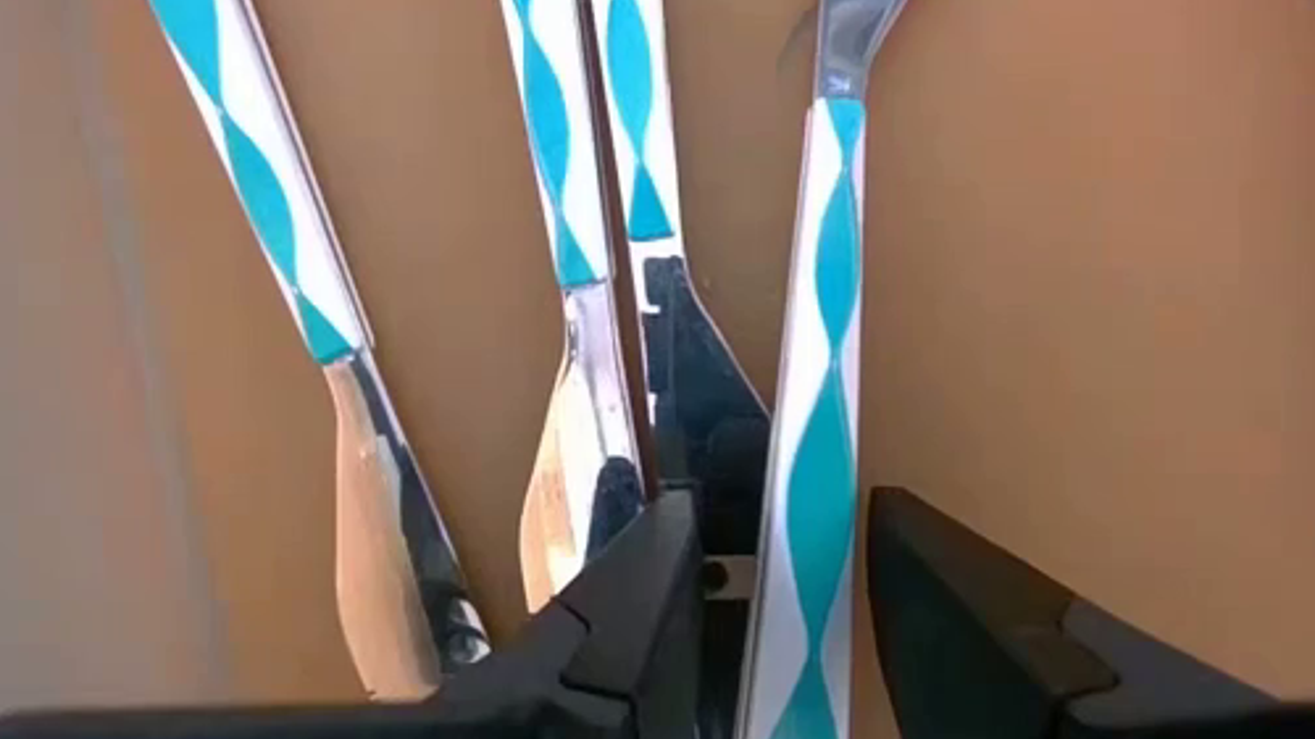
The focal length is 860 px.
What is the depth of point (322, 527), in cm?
10.8
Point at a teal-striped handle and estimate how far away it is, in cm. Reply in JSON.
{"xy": [548, 88], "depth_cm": 10.5}
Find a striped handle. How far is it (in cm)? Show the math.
Location: (185, 9)
Endpoints: (216, 148), (291, 115)
Apparent size = √((291 - 216)² + (148 - 115)²) = 82 px
Actual size ≈ 1.0 cm
Depth = focal length · actual size / apparent size = 860 · 1.0 / 82 = 10.5 cm
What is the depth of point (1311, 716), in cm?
3.9
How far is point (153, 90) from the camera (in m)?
0.109
